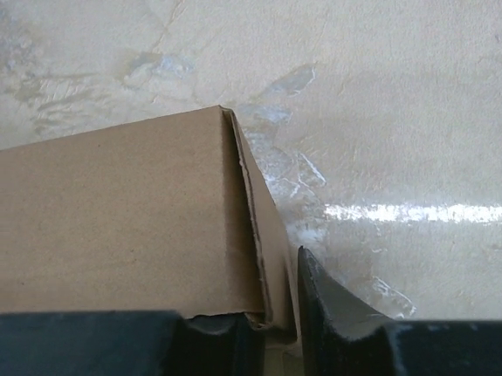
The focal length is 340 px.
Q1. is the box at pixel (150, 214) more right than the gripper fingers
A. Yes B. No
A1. B

